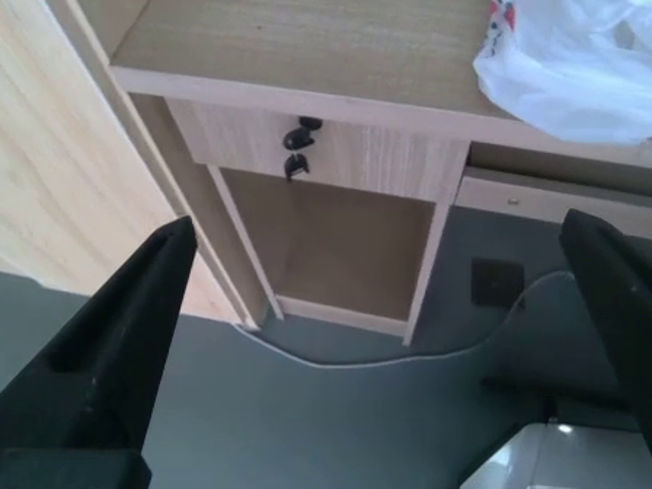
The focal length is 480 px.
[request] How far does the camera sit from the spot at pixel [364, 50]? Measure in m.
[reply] About 0.413m
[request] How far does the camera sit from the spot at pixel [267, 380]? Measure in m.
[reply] About 1.004m
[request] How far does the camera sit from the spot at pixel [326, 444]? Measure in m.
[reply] About 0.934m
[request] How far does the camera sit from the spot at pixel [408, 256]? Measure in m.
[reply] About 0.967m
